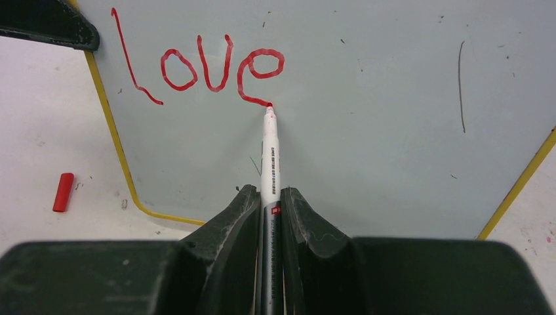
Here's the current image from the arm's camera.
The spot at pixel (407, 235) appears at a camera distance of 9 in.
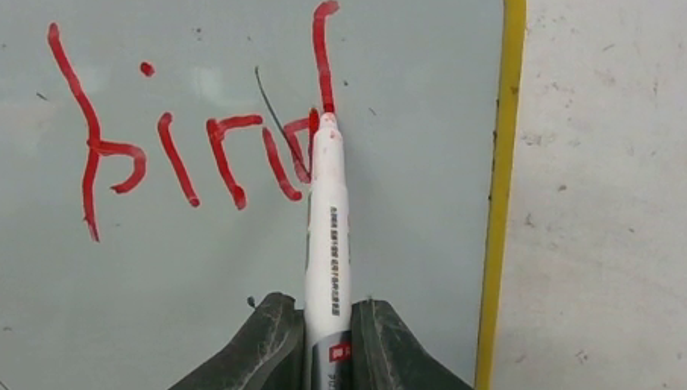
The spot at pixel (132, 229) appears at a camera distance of 8 in.
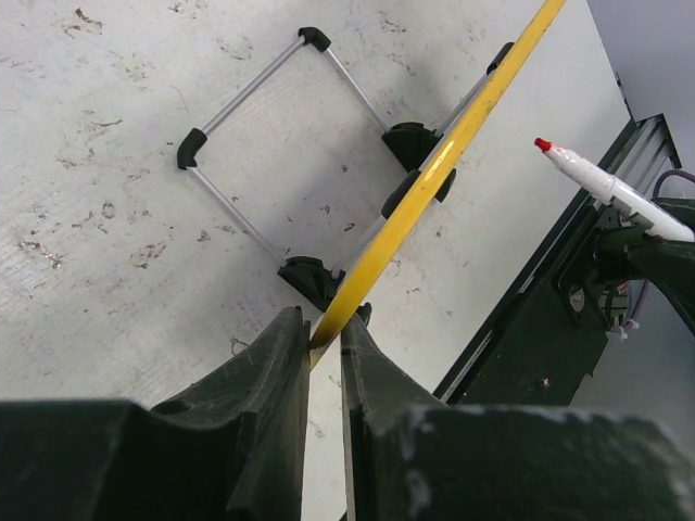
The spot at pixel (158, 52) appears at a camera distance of 11 in.
